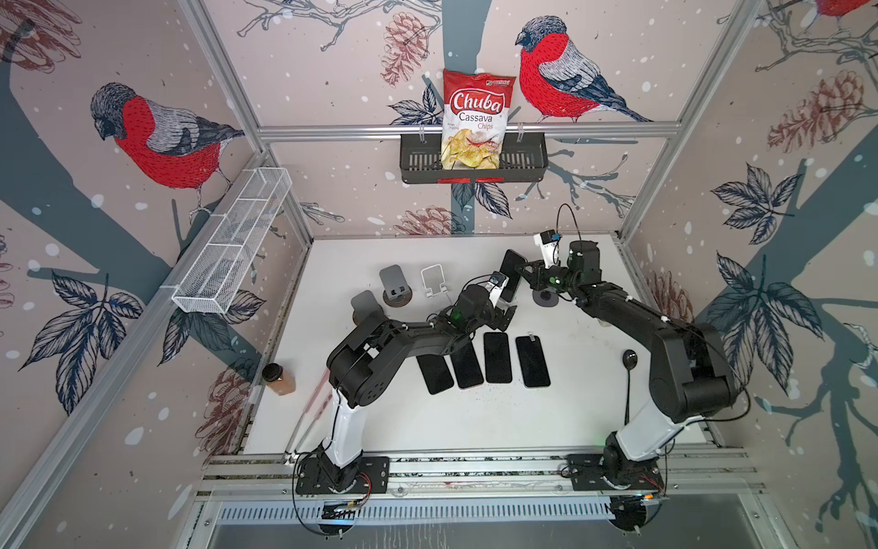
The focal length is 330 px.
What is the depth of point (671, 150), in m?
0.98
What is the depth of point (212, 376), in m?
0.81
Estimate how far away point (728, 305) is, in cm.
80.7
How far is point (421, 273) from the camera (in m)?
0.98
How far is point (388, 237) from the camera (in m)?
1.26
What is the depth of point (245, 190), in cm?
85.6
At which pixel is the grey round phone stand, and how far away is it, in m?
(547, 300), 1.058 m
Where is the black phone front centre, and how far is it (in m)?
(530, 353), 0.976 m
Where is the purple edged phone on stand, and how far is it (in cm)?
(468, 372), 90.2 cm
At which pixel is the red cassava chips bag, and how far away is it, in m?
(472, 138), 0.880 m
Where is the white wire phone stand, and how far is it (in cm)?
(433, 277), 99.7 cm
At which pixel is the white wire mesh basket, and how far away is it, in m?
(208, 281), 0.715 m
